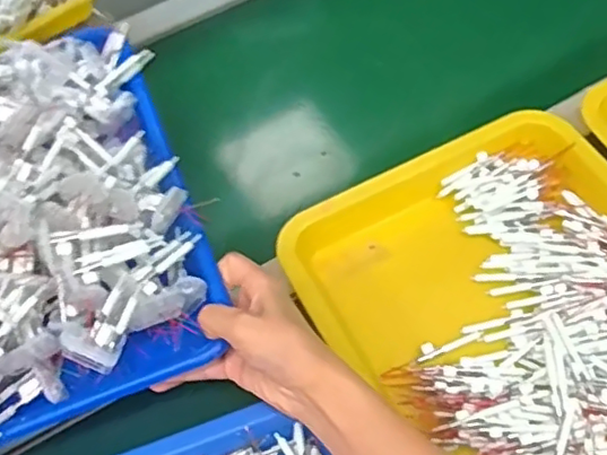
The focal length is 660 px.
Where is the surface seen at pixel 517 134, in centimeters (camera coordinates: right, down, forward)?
(17.5, -7.4, 54.4)

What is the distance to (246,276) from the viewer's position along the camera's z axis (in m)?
0.44

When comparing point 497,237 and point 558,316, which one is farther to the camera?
point 497,237

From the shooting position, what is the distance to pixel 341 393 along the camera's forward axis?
383 millimetres

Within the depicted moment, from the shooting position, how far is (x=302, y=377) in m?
0.39

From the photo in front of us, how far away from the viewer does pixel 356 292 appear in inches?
20.25

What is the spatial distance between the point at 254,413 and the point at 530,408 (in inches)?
7.18

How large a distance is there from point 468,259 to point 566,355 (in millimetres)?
113

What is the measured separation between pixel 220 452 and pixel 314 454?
65 mm

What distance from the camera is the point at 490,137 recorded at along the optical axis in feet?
1.80

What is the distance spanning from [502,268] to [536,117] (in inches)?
5.20

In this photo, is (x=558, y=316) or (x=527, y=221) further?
(x=527, y=221)

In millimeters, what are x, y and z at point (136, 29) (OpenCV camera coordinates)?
(-175, -205, 719)

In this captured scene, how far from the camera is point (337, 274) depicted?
51.9cm

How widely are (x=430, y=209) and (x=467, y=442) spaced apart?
19.2 cm

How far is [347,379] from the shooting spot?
38.4 cm

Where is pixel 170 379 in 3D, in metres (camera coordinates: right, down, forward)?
(-0.085, 0.099, 0.419)

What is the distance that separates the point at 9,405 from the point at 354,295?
0.835ft

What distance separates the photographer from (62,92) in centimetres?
50.5

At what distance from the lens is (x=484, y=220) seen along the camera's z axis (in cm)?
52.3
